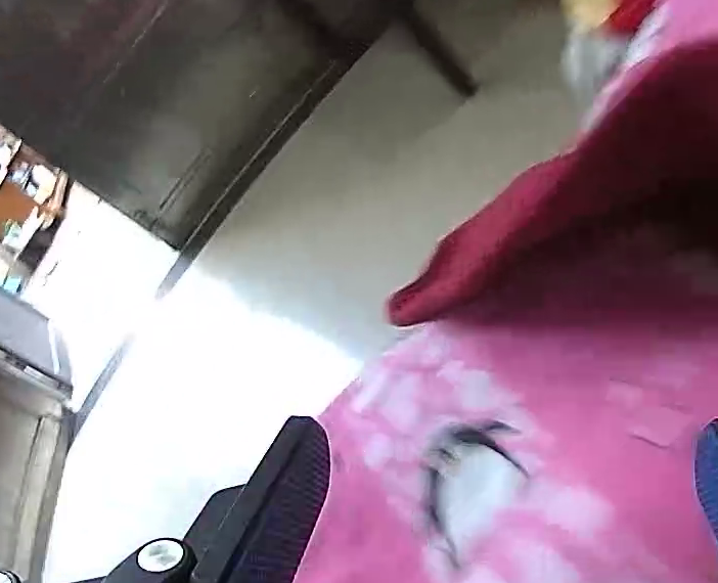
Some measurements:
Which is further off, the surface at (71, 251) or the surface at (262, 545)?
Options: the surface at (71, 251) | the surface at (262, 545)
the surface at (71, 251)
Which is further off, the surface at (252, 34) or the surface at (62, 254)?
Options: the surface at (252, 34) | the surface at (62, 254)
the surface at (62, 254)
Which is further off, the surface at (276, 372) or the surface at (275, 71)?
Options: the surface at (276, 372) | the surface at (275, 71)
the surface at (275, 71)
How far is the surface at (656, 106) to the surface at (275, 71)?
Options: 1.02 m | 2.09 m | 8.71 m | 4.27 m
2.09 m
